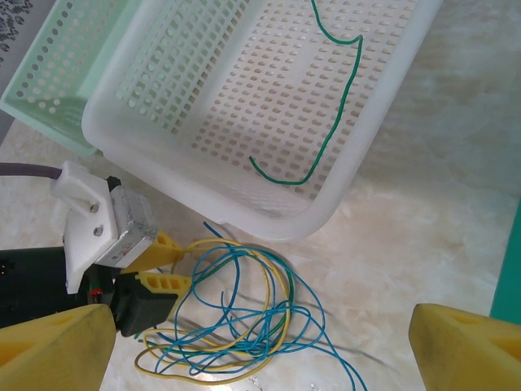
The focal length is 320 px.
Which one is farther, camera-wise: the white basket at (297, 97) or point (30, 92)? point (30, 92)
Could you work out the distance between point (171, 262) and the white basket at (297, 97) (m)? 0.204 metres
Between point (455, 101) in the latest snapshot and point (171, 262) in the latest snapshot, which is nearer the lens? point (455, 101) in the latest snapshot
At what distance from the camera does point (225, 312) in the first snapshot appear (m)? 0.294 metres
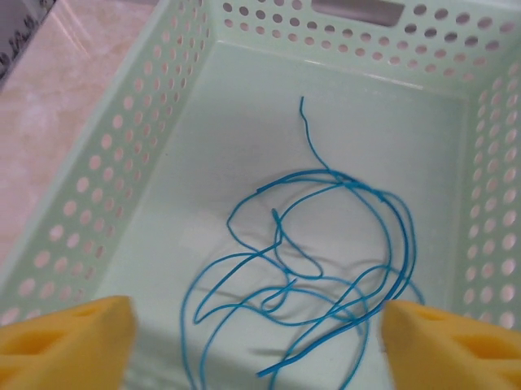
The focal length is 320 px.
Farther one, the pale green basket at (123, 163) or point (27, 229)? the pale green basket at (123, 163)
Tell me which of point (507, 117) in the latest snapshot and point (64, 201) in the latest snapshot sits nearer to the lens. point (64, 201) in the latest snapshot
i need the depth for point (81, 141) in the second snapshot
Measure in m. 0.172 metres
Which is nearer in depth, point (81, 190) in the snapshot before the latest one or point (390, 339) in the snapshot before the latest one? point (81, 190) in the snapshot before the latest one
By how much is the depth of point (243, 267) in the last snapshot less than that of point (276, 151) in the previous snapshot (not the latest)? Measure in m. 0.088 metres
